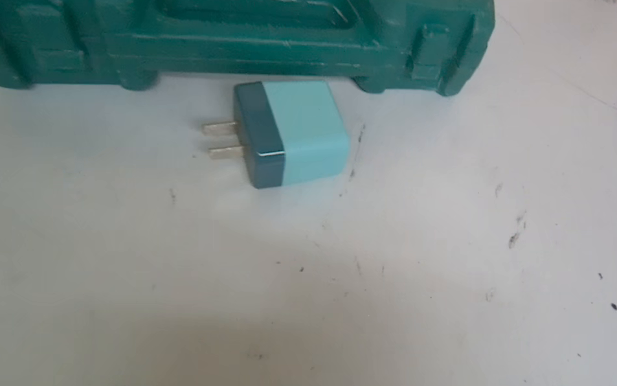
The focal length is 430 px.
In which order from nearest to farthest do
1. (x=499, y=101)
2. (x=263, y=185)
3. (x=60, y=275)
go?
(x=60, y=275), (x=263, y=185), (x=499, y=101)

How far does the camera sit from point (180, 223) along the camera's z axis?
199 millimetres

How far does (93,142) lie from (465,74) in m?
0.191

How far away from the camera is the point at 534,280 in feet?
0.664

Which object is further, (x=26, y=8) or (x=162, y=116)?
(x=162, y=116)

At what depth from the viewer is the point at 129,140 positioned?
0.715 ft

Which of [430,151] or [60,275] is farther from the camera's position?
[430,151]

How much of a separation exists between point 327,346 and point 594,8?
344mm

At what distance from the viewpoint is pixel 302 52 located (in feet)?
0.708

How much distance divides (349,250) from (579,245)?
131 millimetres

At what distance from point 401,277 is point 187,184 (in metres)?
0.105

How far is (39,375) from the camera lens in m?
0.164

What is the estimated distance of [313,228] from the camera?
20.5 cm

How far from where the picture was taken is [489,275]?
202 mm

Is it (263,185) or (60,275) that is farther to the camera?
(263,185)

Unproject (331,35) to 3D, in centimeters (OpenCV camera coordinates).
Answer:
(1.3, -6.9, 21.8)

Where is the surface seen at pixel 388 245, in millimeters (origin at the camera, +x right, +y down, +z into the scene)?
(39, 24, 204)

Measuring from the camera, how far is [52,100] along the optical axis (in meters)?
0.224

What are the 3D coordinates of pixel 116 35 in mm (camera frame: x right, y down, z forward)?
(-75, -58, 199)

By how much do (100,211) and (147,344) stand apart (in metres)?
0.058

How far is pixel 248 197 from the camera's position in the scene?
21.0 centimetres

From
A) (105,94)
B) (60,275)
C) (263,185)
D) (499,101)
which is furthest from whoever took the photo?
(499,101)

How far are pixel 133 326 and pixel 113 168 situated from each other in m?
0.069
